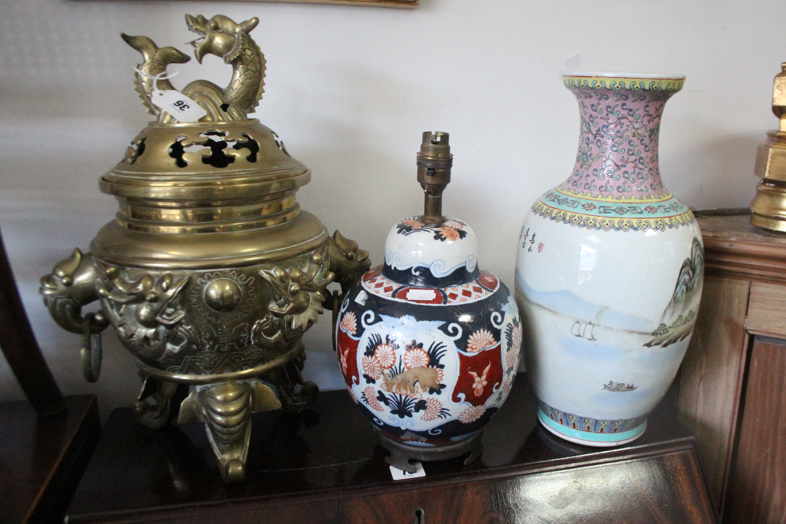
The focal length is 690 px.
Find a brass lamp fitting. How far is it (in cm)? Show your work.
Pixel: (434, 173)
Edge pixels: (431, 223), (437, 131)
Apparent span = √((437 - 431)² + (223 - 131)²) = 92 px
Physical span ≈ 9.1 cm
Depth = focal length · physical span / apparent span = 690 · 9.1 / 92 = 68.2 cm
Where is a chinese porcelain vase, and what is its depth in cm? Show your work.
Pixel: (610, 268)
Edge pixels: (594, 444), (626, 76)
Apparent span = √((626 - 594)² + (444 - 76)²) = 369 px
Physical span ≈ 36.9 cm
Depth = focal length · physical span / apparent span = 690 · 36.9 / 369 = 69.0 cm
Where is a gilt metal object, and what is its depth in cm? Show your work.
Pixel: (207, 254)
Edge pixels: (204, 18), (226, 480)
Apparent span = √((226 - 204)² + (480 - 18)²) = 463 px
Physical span ≈ 42.6 cm
Depth = focal length · physical span / apparent span = 690 · 42.6 / 463 = 63.5 cm
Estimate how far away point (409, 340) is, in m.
0.636
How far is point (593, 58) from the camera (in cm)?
84.9
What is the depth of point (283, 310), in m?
0.630
